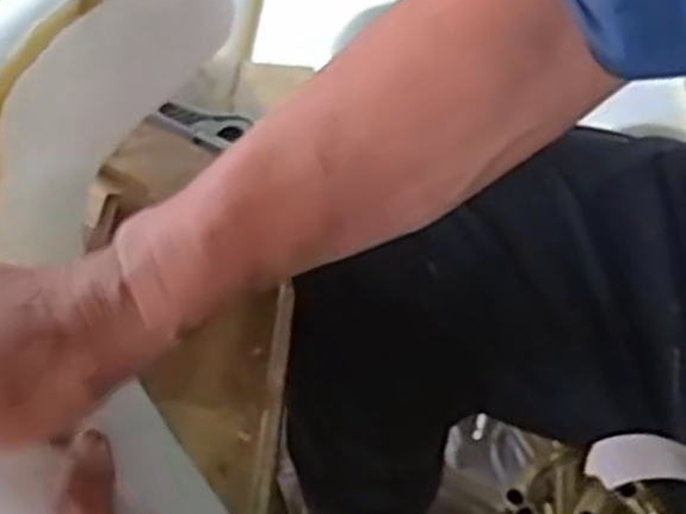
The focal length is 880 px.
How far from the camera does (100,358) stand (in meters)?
0.334

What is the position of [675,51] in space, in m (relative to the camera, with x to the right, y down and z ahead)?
(0.126, -0.079, 0.349)

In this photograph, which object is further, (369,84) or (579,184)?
(579,184)

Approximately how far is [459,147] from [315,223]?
6.7cm

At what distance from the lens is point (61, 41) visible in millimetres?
574

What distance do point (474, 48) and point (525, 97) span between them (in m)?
0.030

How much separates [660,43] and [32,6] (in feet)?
1.385

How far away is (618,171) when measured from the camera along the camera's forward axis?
1.684 feet

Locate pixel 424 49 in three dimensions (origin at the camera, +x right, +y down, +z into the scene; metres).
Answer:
(0.033, -0.084, 0.357)

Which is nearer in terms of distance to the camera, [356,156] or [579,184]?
[356,156]

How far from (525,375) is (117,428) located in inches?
11.79

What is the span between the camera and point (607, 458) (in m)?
0.429

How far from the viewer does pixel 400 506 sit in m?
0.780

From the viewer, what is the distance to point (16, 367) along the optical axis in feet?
1.058

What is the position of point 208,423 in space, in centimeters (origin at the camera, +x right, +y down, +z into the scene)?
(-9.2, 11.2, 60.8)

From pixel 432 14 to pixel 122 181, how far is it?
1.170 ft

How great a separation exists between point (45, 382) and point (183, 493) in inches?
4.16

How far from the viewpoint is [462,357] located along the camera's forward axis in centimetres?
62.7

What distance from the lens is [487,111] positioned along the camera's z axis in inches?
14.32

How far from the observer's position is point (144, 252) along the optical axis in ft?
1.144
